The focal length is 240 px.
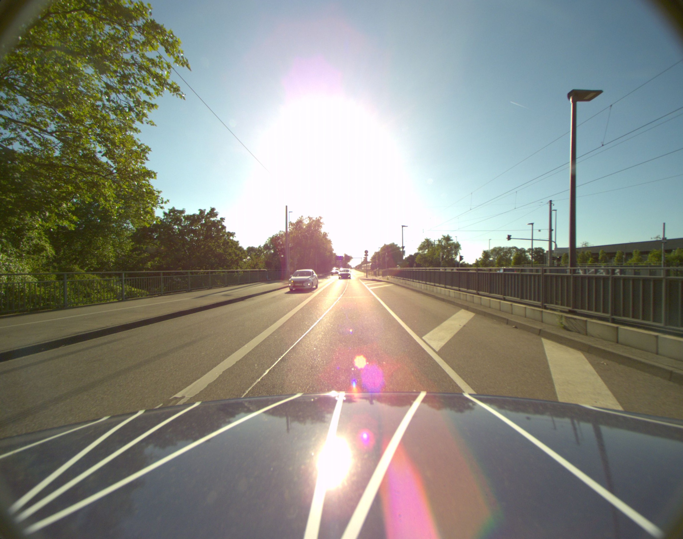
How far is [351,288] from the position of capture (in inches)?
705

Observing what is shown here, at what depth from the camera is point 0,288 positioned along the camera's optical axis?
24.2ft

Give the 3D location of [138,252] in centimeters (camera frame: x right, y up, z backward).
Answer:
(-2277, 219, -2668)

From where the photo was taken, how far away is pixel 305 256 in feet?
171

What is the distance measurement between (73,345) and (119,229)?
30983mm

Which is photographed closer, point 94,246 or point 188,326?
point 188,326

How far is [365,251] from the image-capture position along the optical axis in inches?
1367

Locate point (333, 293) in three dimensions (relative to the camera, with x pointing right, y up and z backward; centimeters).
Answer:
(-61, -135, -1531)

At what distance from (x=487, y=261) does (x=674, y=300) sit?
78.0 meters

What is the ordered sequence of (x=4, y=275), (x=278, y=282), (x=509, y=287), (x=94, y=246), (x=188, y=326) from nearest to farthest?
(x=509, y=287), (x=188, y=326), (x=4, y=275), (x=278, y=282), (x=94, y=246)

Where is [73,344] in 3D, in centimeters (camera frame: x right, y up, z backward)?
(-613, -166, -546)

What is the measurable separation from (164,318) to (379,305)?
770 centimetres

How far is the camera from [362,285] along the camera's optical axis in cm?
1960

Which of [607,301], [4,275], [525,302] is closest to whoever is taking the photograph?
[607,301]

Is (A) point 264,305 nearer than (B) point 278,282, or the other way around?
(A) point 264,305

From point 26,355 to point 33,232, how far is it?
7.62 m

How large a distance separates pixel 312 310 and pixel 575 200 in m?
8.12

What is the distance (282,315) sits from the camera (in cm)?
862

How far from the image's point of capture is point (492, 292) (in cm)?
743

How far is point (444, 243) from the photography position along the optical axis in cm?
7090

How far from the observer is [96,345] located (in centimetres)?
572

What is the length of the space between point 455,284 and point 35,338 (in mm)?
12833

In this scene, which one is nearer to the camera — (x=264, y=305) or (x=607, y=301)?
(x=607, y=301)
